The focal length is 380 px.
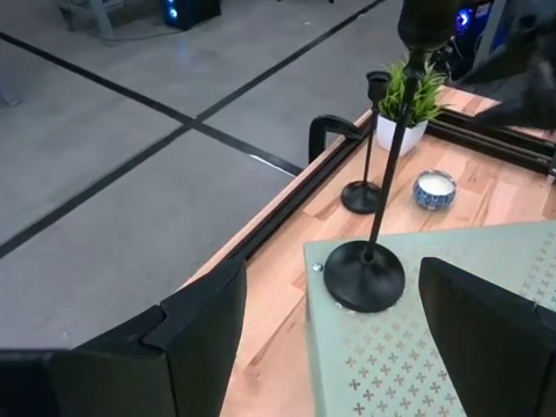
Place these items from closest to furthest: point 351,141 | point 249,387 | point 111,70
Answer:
point 249,387, point 351,141, point 111,70

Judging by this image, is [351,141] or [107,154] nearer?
[351,141]

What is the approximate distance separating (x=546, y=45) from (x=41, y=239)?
79.38 inches

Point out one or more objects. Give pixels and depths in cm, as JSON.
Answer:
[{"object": "stand", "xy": [366, 279], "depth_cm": 30.6}]

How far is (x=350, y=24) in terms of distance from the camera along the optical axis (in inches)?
135.89

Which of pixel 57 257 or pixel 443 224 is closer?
pixel 443 224

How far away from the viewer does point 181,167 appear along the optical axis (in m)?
2.12

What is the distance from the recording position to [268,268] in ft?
1.77

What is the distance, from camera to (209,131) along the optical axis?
7.677ft

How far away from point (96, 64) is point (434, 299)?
11.588 feet

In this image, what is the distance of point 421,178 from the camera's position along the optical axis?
58.5cm

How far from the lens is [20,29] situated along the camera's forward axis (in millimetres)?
3645

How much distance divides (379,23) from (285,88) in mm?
1475

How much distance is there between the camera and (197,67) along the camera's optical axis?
295.7cm

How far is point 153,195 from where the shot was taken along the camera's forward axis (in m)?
1.97

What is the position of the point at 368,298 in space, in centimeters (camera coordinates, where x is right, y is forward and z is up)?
(7.4, 30.0, -7.3)

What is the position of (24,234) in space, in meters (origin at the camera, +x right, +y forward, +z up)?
(-1.187, 1.826, -0.124)

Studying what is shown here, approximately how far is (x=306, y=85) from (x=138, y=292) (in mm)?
1837
